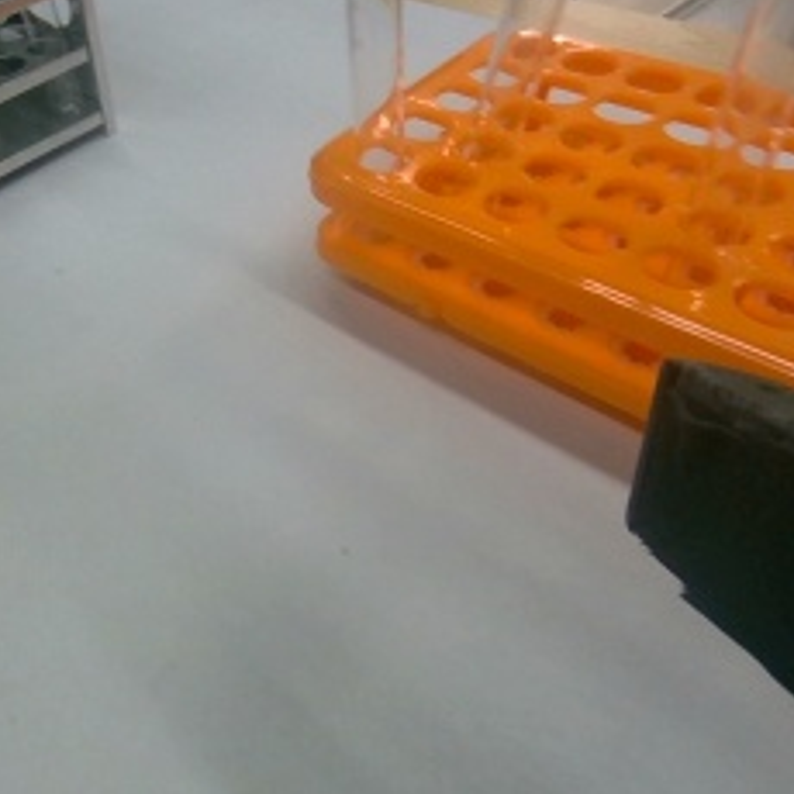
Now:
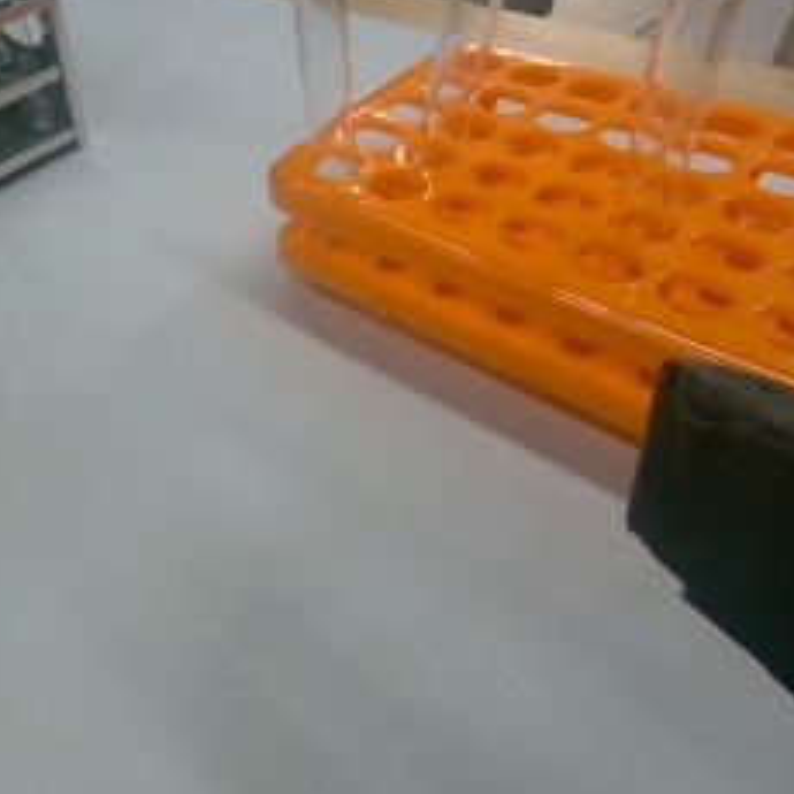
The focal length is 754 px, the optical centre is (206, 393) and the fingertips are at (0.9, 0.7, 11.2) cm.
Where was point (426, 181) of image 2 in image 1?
[476, 174]
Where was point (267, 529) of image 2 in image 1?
[303, 541]
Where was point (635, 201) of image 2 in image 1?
[706, 200]
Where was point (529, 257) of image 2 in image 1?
[587, 257]
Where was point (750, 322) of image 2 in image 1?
out of view
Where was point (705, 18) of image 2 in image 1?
[793, 3]
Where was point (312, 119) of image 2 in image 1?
[358, 106]
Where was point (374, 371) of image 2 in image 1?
[416, 373]
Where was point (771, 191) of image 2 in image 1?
out of view
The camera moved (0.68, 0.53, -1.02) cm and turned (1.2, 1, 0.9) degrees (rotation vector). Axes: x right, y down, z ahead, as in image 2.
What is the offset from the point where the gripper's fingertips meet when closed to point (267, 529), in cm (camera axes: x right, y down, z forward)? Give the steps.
Match in image 1: (303, 541)
Lens distortion: small
Corrected for the turn = (303, 541) rotated by (-1.2, -1, -0.9) degrees = (292, 556)
Disparity in y = 556 - 529 = 27 px
Pixels from centre = 556 - 393 = 163 px
Depth = (focal length * move down - pixels from centre * move ahead) / disparity = (754 * 0.53 - 163 * (-1.02)) / 27 = (399.62 - (-166.26)) / 27 = 565.88 / 27 = 21.0 cm
Right of the camera = (x - centre x) * depth / focal length = (267 - 206) * 21.0 / 754 = 1.7 cm
Down from the camera = (y - centre y) * depth / focal length = (529 - 393) * 21.0 / 754 = 3.8 cm
From the fingertips = (right, down, depth) - fingertips = (1.7, 3.8, 21.0) - (0.9, 0.7, 11.2) = (0.8, 3.1, 9.8) cm
Between the fingers? no
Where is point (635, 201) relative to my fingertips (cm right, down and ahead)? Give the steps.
Match in image 1: (706, 200)
Lens distortion: small
Corrected for the turn = (706, 200) rotated by (-1.2, -1, -0.9) degrees = (682, 211)
Disparity in x = 682 - 635 = 47 px
Pixels from centre = 682 - 206 = 476 px
Depth = (focal length * move right - pixels from centre * move ahead) / disparity = (754 * 0.68 - 476 * (-1.02)) / 47 = (512.72 - (-485.52)) / 47 = 998.24 / 47 = 21.2 cm
Right of the camera = (x - centre x) * depth / focal length = (635 - 206) * 21.2 / 754 = 12.1 cm
Down from the camera = (y - centre y) * depth / focal length = (201 - 393) * 21.2 / 754 = -5.4 cm
From the fingertips = (right, down, depth) - fingertips = (12.1, -5.4, 21.2) - (0.9, 0.7, 11.2) = (11.2, -6.1, 10.0) cm
Between the fingers? no
